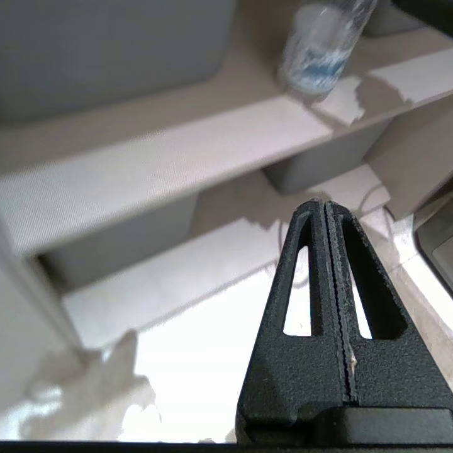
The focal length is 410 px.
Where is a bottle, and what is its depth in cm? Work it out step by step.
Pixel: (329, 21)
Edges: (293, 27), (350, 55)
Span in pixels = √((350 − 293)² + (55 − 27)²) = 64 px
Physical span ≈ 6.9 cm
Distance = focal length × physical span / span in pixels = 410 × 6.9 / 64 = 44.2 cm
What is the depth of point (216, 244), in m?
0.852
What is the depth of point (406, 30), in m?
0.669
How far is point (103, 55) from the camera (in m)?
0.367
